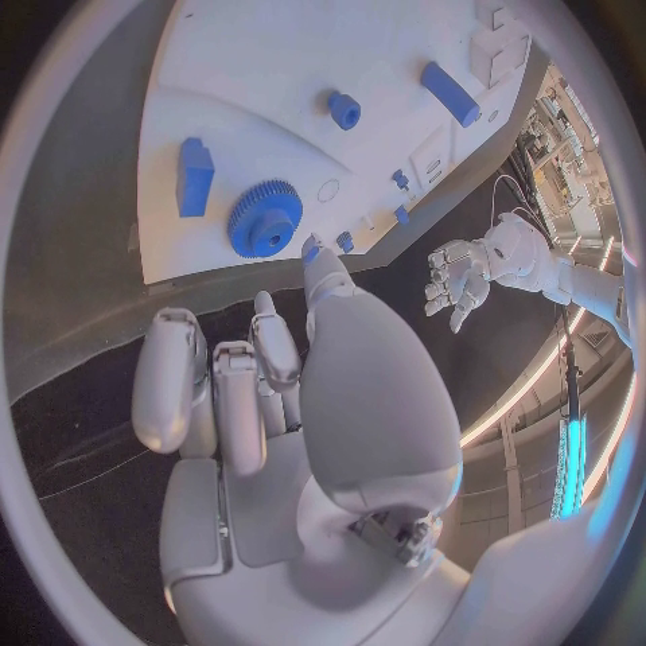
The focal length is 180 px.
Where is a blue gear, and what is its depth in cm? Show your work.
Position in the image: (265, 218)
Endpoints: (235, 249), (295, 190)
Apparent size = √((295 − 235)² + (249 − 190)²) = 84 px
Real size ≈ 5.8 cm
Distance = focal length × real size / apparent size = 180 × 5.8 / 84 = 12.4 cm
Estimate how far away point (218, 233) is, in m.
0.121
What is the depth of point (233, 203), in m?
0.107
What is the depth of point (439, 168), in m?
0.192
